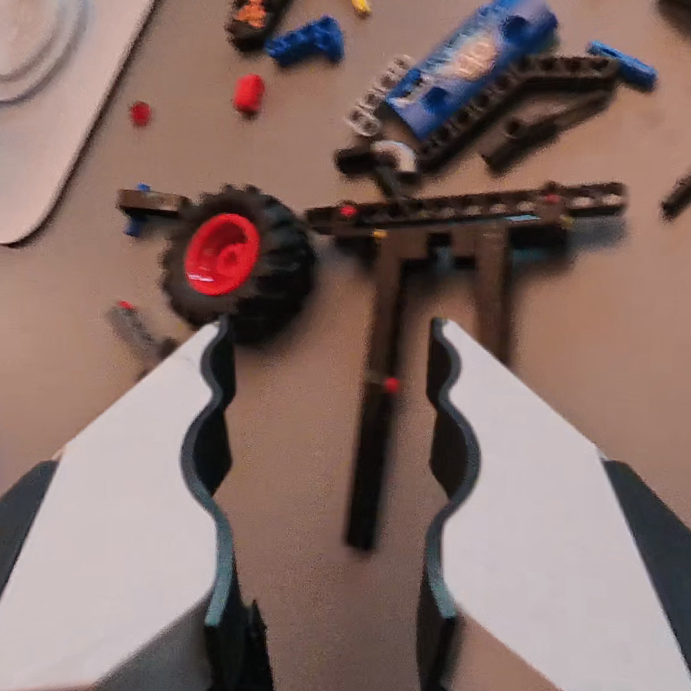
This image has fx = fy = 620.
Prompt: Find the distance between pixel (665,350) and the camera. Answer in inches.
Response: 6.8 inches

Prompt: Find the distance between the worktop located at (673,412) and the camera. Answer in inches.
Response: 6.5 inches

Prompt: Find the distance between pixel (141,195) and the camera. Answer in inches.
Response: 10.6 inches

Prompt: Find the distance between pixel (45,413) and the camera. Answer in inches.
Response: 10.8 inches

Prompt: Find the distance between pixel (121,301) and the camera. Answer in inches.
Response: 10.8 inches

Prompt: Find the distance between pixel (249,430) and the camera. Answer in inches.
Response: 8.8 inches

